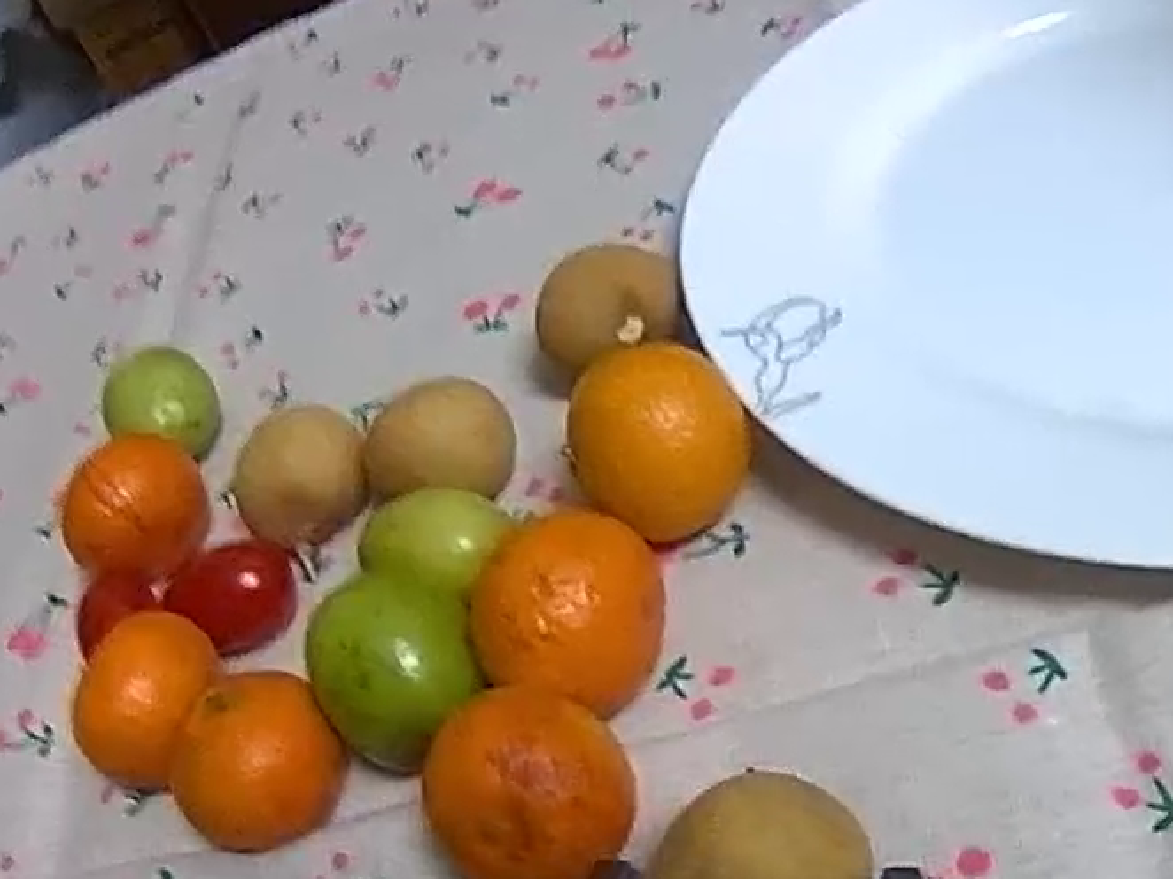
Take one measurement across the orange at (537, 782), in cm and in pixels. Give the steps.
True size: about 3.0 cm
Opposite edges: (451, 861), (602, 723)
Size in the image = sqrt((602 - 451)^2 + (861 - 723)^2) = 205 px
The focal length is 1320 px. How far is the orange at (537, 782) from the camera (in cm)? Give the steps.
Depth = focal length * true size / size in the image = 1320 * 3.0 / 205 = 19.3 cm
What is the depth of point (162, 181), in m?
0.387
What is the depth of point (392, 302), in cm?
30.7
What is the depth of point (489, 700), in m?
0.188
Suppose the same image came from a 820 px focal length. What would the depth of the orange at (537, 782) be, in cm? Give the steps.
Depth = focal length * true size / size in the image = 820 * 3.0 / 205 = 12.0 cm
